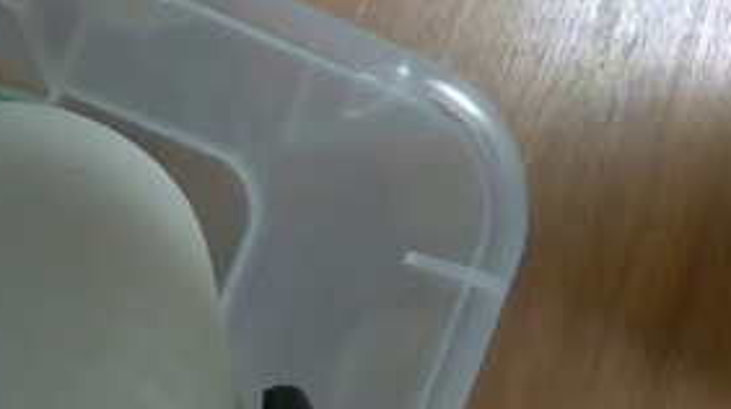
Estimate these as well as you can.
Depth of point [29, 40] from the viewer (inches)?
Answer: Approximately 9.7in.
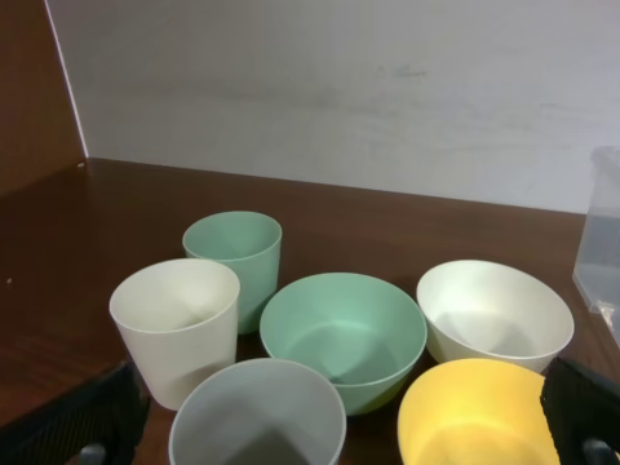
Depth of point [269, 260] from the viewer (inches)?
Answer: Approximately 13.1in.
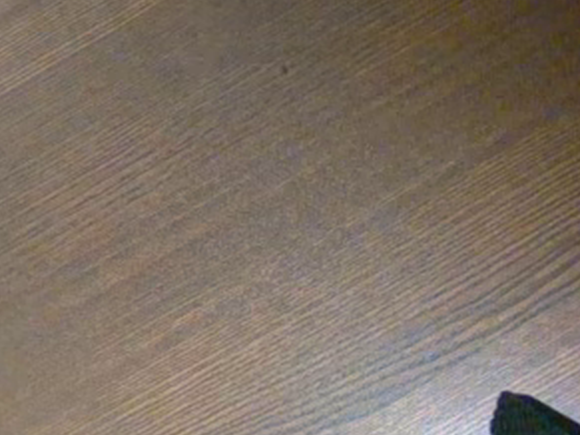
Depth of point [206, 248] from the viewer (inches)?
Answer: Approximately 14.9in.
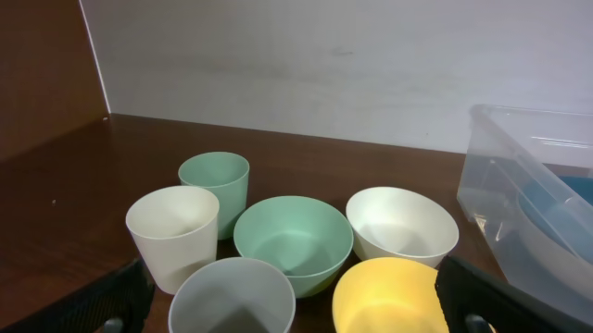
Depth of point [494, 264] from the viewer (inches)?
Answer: Approximately 13.4in.
